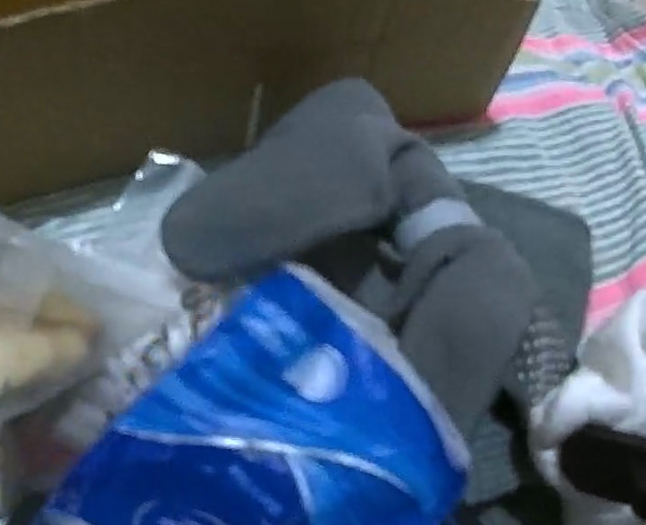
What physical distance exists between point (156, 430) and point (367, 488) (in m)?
0.04

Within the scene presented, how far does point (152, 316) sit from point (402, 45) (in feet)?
0.40

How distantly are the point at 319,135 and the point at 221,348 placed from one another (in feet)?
0.20

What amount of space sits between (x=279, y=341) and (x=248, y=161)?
4.6cm

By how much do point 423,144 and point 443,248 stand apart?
3.7 centimetres

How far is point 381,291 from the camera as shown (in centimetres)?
13.4

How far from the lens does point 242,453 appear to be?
3.39 inches

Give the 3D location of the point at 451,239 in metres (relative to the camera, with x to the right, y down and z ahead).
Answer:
(0.031, -0.006, 0.132)

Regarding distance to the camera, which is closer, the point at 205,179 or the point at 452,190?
the point at 205,179

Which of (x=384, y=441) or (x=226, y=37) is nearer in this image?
(x=384, y=441)

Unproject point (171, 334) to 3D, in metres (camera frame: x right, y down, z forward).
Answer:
(-0.033, 0.016, 0.117)

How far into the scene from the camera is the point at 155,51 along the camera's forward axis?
0.441 ft

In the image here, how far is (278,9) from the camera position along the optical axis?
14.1cm

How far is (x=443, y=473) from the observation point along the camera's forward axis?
0.10 m

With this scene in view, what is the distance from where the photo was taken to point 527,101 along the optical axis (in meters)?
0.25

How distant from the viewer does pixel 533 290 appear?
0.13 metres

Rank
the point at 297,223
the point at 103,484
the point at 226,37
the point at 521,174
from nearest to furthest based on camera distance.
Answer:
the point at 103,484 → the point at 297,223 → the point at 226,37 → the point at 521,174

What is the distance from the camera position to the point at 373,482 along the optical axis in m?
0.09

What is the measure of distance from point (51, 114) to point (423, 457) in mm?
127

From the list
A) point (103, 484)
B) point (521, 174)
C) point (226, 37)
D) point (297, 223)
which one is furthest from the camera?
point (521, 174)

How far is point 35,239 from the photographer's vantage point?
0.325 ft

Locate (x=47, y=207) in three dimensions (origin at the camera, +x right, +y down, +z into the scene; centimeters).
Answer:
(-8.3, -1.9, 15.3)

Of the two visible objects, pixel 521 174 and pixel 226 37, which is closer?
pixel 226 37
